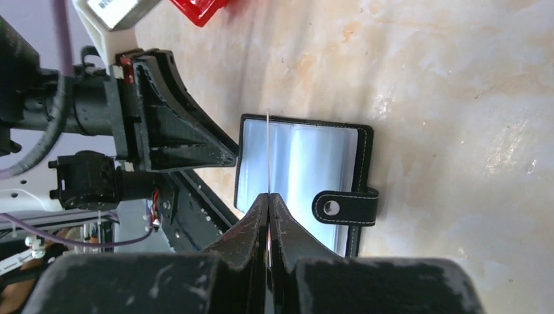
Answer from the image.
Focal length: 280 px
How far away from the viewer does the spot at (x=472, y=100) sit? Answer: ~0.15 m.
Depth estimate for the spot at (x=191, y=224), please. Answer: ~0.42 m.
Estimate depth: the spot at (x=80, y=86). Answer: ~0.23 m.
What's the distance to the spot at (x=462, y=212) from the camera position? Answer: ~0.15 m.
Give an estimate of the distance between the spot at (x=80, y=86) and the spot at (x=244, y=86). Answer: ~0.15 m.
